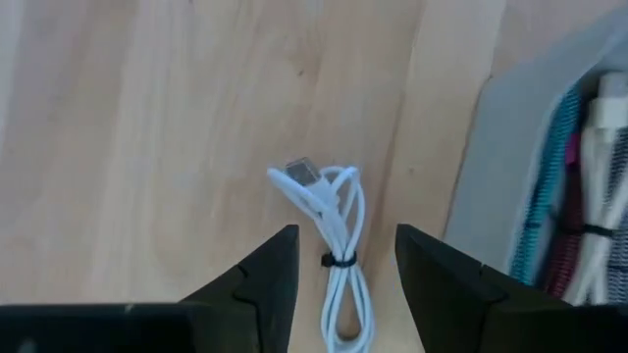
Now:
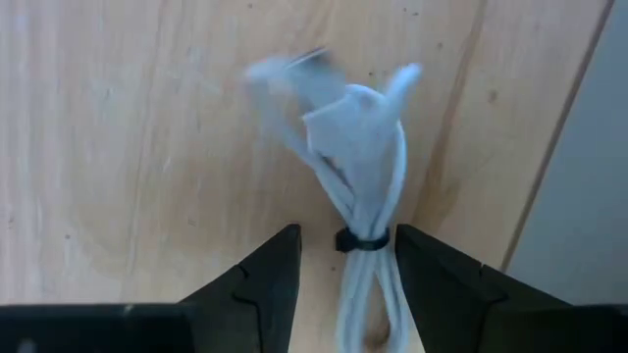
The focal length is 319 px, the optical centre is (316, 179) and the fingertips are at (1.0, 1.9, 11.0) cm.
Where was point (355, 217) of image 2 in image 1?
[333, 245]
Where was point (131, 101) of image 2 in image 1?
[193, 183]
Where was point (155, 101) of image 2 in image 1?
[206, 182]
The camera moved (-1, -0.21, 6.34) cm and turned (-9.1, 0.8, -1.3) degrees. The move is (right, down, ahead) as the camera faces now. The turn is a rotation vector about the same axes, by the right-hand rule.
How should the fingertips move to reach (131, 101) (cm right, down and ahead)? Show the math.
Same point in image 1: (193, 183)
Lens distortion: small
Without the rotation = (193, 183) rotated by (9.1, -0.8, 1.3) degrees = (187, 129)
Parallax in x = 187 - 131 = 56 px
Pixels from centre = 187 - 316 = -129 px
Depth = (focal length × move right - pixels from centre × move ahead) / parallax = (319 × (-1) - (-129) × 6.34) / 56 = (-319 - (-817.86)) / 56 = 498.86 / 56 = 8.9 cm
Right of the camera = (x - centre x) × depth / focal length = (131 - 316) × 8.9 / 319 = -5.2 cm
Down from the camera = (y - centre y) × depth / focal length = (101 - 179) × 8.9 / 319 = -2.2 cm
From the fingertips = (right, down, depth) - fingertips = (-5.2, -2.2, 8.9) - (1.0, 1.9, 11.0) = (-6.2, -4.1, -2.1) cm
Would the fingertips close on that exact spot? no
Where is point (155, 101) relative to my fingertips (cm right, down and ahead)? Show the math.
Same point in image 1: (206, 182)
Lens distortion: small
Without the rotation = (206, 182) rotated by (9.1, -0.8, 1.3) degrees = (200, 128)
Parallax in x = 200 - 155 = 45 px
Pixels from centre = 200 - 316 = -116 px
Depth = (focal length × move right - pixels from centre × move ahead) / parallax = (319 × (-1) - (-116) × 6.34) / 45 = (-319 - (-735.44)) / 45 = 416.44 / 45 = 9.3 cm
Right of the camera = (x - centre x) × depth / focal length = (155 - 316) × 9.3 / 319 = -4.7 cm
Down from the camera = (y - centre y) × depth / focal length = (101 - 179) × 9.3 / 319 = -2.3 cm
From the fingertips = (right, down, depth) - fingertips = (-4.7, -2.3, 9.3) - (1.0, 1.9, 11.0) = (-5.7, -4.2, -1.7) cm
Would the fingertips close on that exact spot? no
